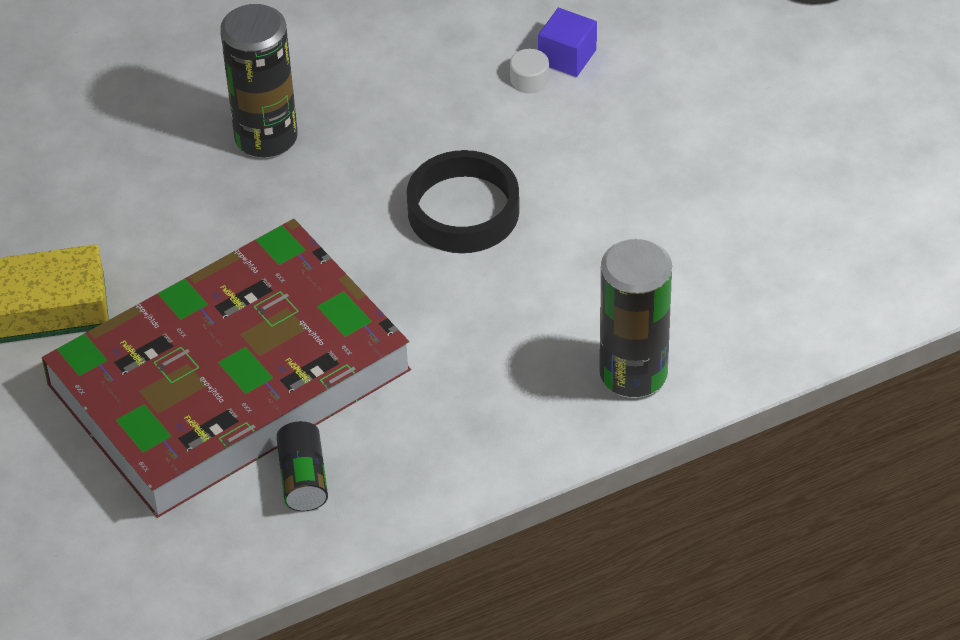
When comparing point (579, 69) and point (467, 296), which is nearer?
point (467, 296)

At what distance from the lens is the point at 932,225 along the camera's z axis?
234.1 centimetres

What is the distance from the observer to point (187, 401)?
2200mm

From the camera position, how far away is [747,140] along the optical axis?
2406mm

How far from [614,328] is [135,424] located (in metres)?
0.369

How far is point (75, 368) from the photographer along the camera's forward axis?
87.51 inches

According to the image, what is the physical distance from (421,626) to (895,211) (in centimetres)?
84.1

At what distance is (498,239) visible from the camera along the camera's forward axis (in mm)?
2336

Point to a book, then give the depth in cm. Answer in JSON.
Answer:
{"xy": [225, 365], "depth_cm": 222.1}

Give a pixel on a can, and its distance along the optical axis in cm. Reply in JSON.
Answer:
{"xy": [635, 317], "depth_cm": 215.6}

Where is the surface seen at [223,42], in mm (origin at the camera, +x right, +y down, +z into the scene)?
(-205, -222, 2317)

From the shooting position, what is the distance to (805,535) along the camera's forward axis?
3.033 m

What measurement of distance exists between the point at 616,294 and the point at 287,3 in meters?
0.531

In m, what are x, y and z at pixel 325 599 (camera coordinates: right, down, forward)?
(-0.114, 0.207, 2.140)

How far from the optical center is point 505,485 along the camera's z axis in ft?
7.172

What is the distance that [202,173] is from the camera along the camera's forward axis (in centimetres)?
239.7

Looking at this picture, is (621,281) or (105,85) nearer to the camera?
(621,281)

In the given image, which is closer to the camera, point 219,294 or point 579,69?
point 219,294

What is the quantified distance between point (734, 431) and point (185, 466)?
0.422 meters
